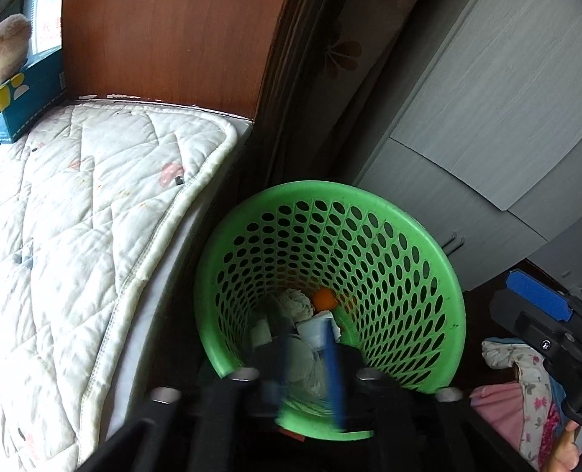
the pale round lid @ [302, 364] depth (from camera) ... 353mm.
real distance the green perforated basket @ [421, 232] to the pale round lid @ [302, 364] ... 254mm.
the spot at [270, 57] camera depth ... 190mm.
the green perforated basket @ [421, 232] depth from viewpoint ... 278mm.
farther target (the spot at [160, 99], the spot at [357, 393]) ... The spot at [160, 99].
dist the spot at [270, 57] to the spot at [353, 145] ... 433mm.
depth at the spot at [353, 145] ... 585mm.
